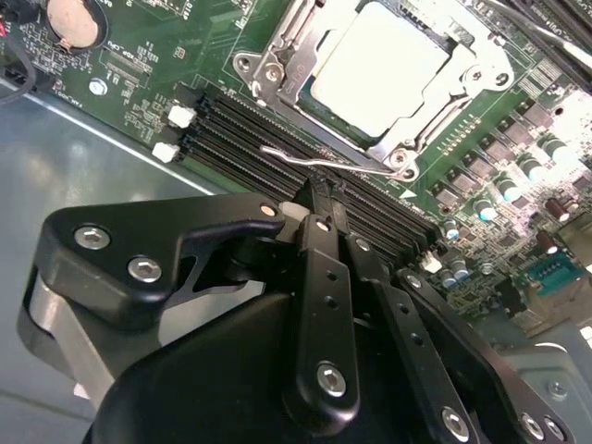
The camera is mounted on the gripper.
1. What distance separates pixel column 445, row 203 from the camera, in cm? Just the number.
18.4
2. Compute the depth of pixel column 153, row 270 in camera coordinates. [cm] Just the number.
7.0
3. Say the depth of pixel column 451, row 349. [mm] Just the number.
98
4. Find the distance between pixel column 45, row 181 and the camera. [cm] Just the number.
18.8
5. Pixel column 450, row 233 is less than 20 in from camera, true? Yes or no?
yes
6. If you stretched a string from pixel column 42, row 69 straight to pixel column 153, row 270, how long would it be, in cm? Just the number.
15.1
